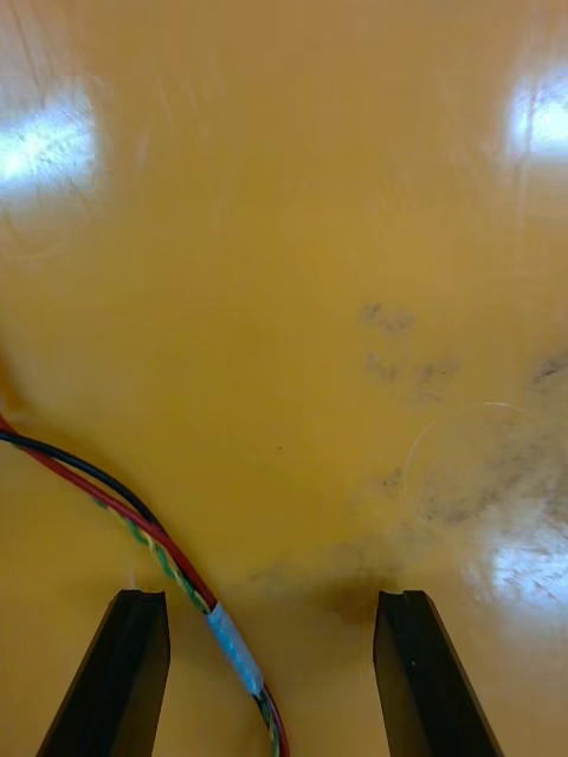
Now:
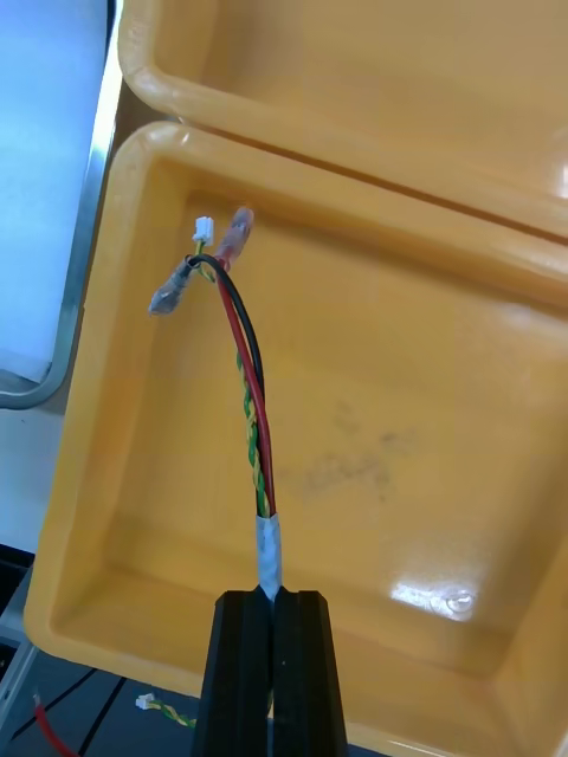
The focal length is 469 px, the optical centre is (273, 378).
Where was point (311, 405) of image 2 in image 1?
[279, 346]
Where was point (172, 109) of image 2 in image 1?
out of view
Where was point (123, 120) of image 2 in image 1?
out of view
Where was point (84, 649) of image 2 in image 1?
out of view
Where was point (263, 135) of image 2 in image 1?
out of view
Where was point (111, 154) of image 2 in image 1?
out of view
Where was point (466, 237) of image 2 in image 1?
out of view
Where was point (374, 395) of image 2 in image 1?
[470, 247]
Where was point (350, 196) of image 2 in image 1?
out of view
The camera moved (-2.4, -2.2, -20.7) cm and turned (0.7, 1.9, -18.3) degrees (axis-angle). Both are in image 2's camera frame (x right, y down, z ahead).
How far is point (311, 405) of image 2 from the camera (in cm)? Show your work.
Same point in image 1: (279, 346)
Lens distortion: small
Corrected for the turn = (279, 346) rotated by (-0.7, -1.9, 18.3) degrees = (273, 353)
Disparity in y = 353 - 405 = -52 px
Pixels from centre = 353 - 378 = -25 px
Depth = (focal length × move down - pixels from centre × move ahead) / disparity = (469 × (-2.2) - (-25) × (-20.7)) / (-52) = (-1031.8 - 517.5) / (-52) = -1549.3 / (-52) = 29.8 cm
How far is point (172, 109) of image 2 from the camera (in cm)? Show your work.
Same point in image 1: out of view, so can't triangulate
Depth by eye ≈ 20.3 cm
